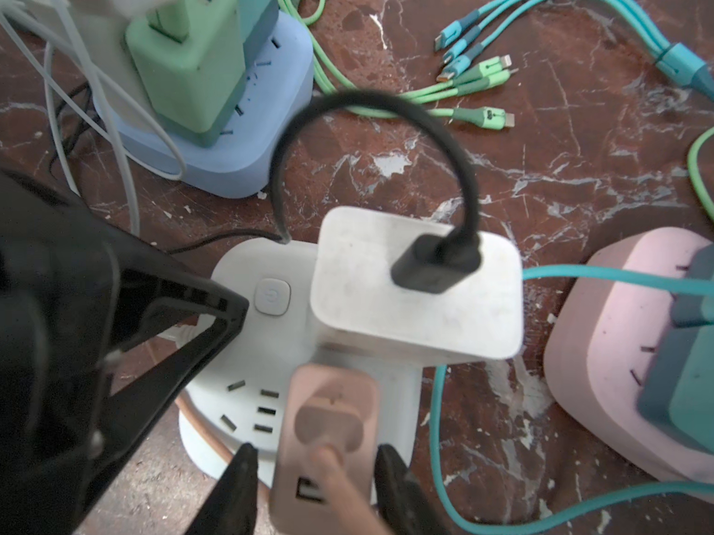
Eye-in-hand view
Question: Which direction in the picture, right or left, would the pink socket at [609, 337] travel if it were pushed directly away from the gripper? Format: JSON
Answer: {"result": "right"}

Question: If motion from the white socket cube at [263, 360]'s position to the pink socket at [609, 337]'s position continued one more equal step, would it end up to the left or right of the pink socket at [609, 337]? Format: JSON
Answer: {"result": "right"}

Question: If you stood where the camera is, facing the same way, which way, right or left, would you turn your head to look straight at the blue socket at [245, 144]? Format: JSON
Answer: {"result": "left"}

Question: Imagine looking back at the camera from the far side of the scene. Would the blue socket at [245, 144] be on your left or right compared to the white adapter at [413, 297]? Format: JSON
Answer: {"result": "right"}

Question: A hand sweeping in sideways from the left side of the frame would come level with which one first, the white adapter at [413, 297] or the white socket cube at [263, 360]? Format: JSON
Answer: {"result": "the white socket cube"}

